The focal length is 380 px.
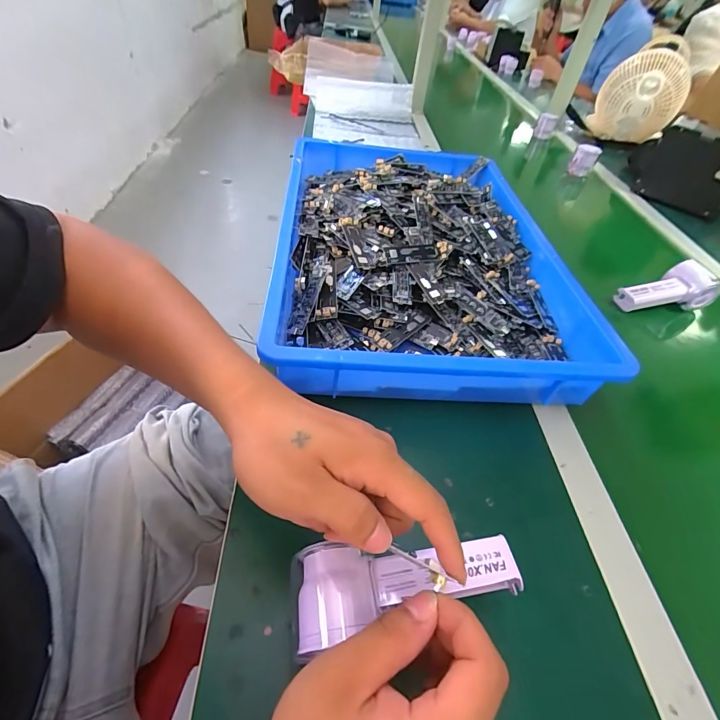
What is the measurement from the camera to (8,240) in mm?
272

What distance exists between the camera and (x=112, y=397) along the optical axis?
1.008 meters

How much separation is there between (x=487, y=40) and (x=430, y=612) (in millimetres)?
2545

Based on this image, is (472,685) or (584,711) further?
(584,711)

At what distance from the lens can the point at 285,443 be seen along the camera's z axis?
0.209 meters

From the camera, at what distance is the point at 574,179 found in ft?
3.189

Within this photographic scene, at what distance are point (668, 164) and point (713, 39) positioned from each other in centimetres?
68.1

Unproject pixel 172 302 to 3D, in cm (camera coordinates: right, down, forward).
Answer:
(-14.6, -4.5, 30.0)

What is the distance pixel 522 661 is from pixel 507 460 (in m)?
0.159

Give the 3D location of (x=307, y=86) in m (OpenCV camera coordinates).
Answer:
(-0.159, -0.827, 1.162)

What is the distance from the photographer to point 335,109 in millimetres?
1171

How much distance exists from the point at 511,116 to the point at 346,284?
197.7cm

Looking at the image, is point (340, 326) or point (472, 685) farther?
point (340, 326)

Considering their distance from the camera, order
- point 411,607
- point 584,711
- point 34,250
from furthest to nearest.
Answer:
1. point 34,250
2. point 584,711
3. point 411,607

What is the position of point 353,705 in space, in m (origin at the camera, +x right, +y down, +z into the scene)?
(-0.003, 0.154, 0.172)

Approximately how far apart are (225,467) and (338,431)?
0.285m

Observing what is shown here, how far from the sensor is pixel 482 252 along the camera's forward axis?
539 mm

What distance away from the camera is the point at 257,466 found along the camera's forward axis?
0.208 m

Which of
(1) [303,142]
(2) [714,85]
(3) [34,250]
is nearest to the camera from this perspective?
(3) [34,250]

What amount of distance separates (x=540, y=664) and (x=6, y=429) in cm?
108.8

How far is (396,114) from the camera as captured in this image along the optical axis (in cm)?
109.9

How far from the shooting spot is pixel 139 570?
0.398 m

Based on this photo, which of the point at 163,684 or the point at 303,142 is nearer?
the point at 163,684
